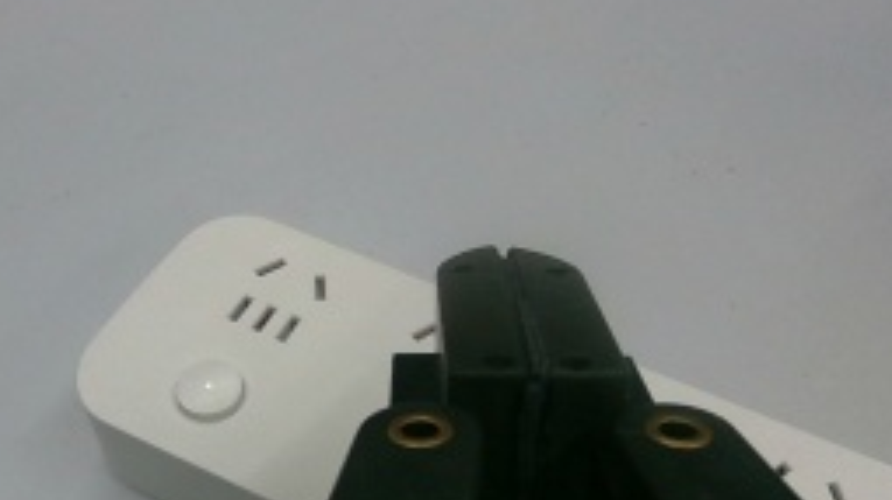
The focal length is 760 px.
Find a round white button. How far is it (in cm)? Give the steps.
Pixel: (208, 386)
Edges: (173, 389), (243, 389)
Size in the image = 243 - 173 = 70 px
Real size ≈ 1.5 cm
Distance from the camera = focal length * real size / size in the image = 760 * 1.5 / 70 = 16.3 cm
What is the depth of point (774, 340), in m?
0.229
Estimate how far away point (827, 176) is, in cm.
27.6
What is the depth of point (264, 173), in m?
0.253
